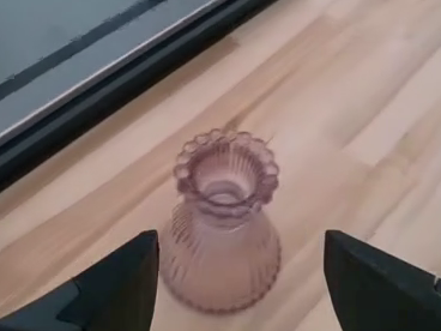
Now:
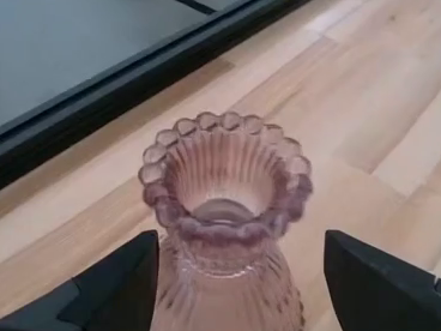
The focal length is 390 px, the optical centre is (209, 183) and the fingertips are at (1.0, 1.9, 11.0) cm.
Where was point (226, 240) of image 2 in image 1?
[225, 216]
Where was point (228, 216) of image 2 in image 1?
[229, 191]
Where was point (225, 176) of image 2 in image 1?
[227, 168]
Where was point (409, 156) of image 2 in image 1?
[378, 133]
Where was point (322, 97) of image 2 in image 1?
[314, 76]
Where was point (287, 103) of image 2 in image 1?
[283, 83]
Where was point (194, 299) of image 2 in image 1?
[204, 243]
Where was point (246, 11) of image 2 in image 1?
out of view
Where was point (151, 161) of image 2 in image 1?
[182, 163]
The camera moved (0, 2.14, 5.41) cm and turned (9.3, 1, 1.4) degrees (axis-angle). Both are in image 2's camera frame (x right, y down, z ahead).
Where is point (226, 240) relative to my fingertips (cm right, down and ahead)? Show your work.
In image 1: (225, 216)
Lens distortion: small
Without the rotation = (225, 216) rotated by (-9.3, -1, -1.4) degrees = (220, 281)
Disparity in y = 281 - 240 = 41 px
Pixels from centre = 281 - 183 = 98 px
Depth = (focal length * move down - pixels from centre * move ahead) / disparity = (390 * 2.14 - 98 * 5.41) / 41 = (834.6 - 530.18) / 41 = 304.42 / 41 = 7.4 cm
Right of the camera = (x - centre x) * depth / focal length = (226 - 209) * 7.4 / 390 = 0.3 cm
Down from the camera = (y - centre y) * depth / focal length = (240 - 183) * 7.4 / 390 = 1.1 cm
Offset = (right, down, depth) - fingertips = (0.3, 1.1, 7.4) - (1.0, 1.9, 11.0) = (-0.7, -0.8, -3.6) cm
Would the fingertips close on that exact spot? no
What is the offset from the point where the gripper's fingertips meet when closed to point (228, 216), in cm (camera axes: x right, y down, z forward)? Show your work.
In image 1: (229, 191)
Lens distortion: small
Without the rotation = (229, 191) rotated by (-9.3, -1, -1.4) degrees = (223, 255)
Disparity in y = 255 - 216 = 39 px
Pixels from centre = 255 - 183 = 72 px
Depth = (focal length * move down - pixels from centre * move ahead) / disparity = (390 * 2.14 - 72 * 5.41) / 39 = (834.6 - 389.52) / 39 = 445.08 / 39 = 11.4 cm
Right of the camera = (x - centre x) * depth / focal length = (228 - 209) * 11.4 / 390 = 0.6 cm
Down from the camera = (y - centre y) * depth / focal length = (216 - 183) * 11.4 / 390 = 1.0 cm
Offset = (right, down, depth) - fingertips = (0.6, 1.0, 11.4) - (1.0, 1.9, 11.0) = (-0.4, -0.9, 0.4) cm
Would the fingertips close on that exact spot? maybe
